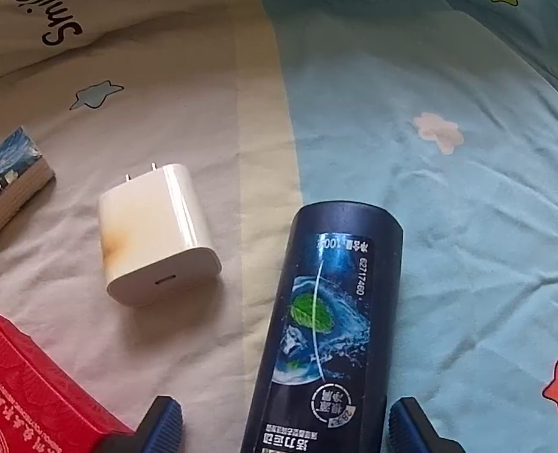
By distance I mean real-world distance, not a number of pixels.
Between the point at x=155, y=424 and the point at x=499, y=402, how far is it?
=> 12.5 cm
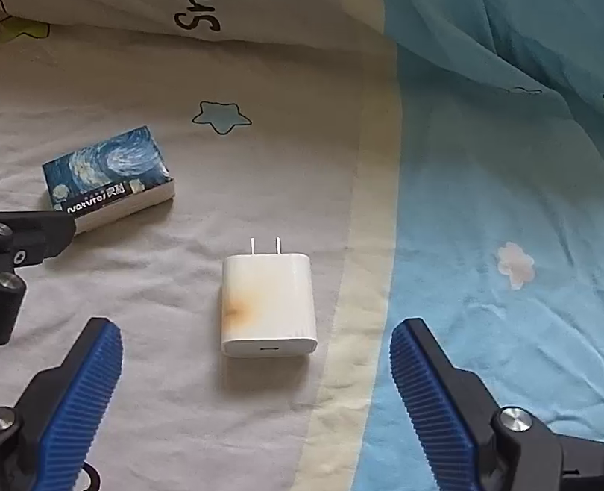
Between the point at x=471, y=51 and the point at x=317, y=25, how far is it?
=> 10.5 cm
